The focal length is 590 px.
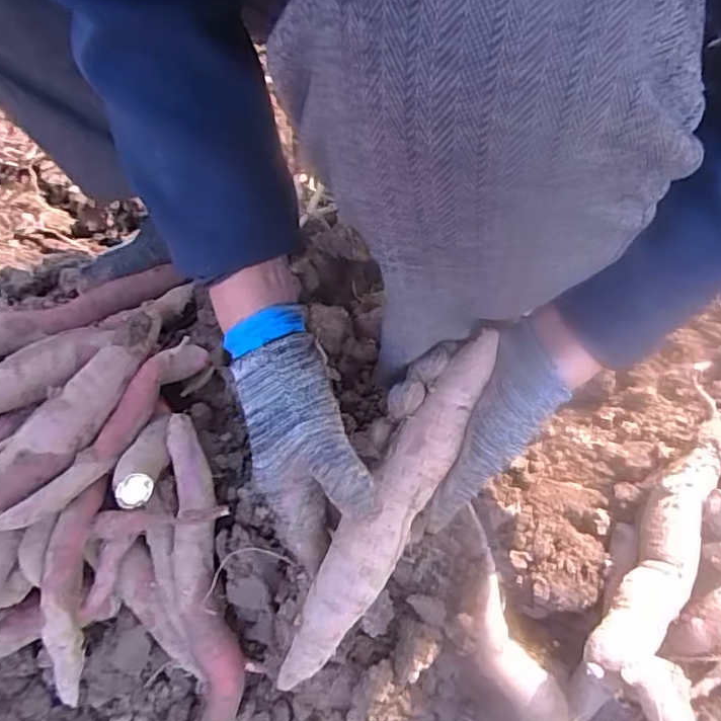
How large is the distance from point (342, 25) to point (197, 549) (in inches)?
17.21

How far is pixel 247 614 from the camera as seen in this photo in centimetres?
50.5

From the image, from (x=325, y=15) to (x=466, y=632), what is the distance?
17.44 inches

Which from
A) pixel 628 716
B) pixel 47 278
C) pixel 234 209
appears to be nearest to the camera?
pixel 234 209

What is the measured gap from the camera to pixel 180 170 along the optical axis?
34.4cm

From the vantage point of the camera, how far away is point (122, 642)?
547 millimetres

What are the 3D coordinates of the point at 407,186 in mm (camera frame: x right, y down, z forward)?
(14, -51, 168)

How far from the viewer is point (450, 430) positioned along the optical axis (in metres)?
0.37

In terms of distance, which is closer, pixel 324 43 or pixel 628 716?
pixel 324 43

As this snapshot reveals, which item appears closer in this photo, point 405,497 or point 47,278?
point 405,497

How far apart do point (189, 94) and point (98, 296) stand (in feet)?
1.16

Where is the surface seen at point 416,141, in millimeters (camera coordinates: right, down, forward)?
(16, -59, 152)

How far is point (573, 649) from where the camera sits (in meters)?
0.47

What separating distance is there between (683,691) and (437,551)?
0.637 feet

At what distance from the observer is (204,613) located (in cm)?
48.3

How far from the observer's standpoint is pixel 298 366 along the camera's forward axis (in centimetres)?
36.5

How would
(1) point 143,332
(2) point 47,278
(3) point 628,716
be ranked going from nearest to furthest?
(3) point 628,716
(1) point 143,332
(2) point 47,278

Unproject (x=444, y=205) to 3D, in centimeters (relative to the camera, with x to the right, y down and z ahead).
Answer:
(2.5, -4.6, 16.9)

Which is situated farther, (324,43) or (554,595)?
(554,595)

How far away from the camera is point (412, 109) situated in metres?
0.15

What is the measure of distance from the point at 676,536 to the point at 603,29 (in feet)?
1.29

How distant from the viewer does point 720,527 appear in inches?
16.32
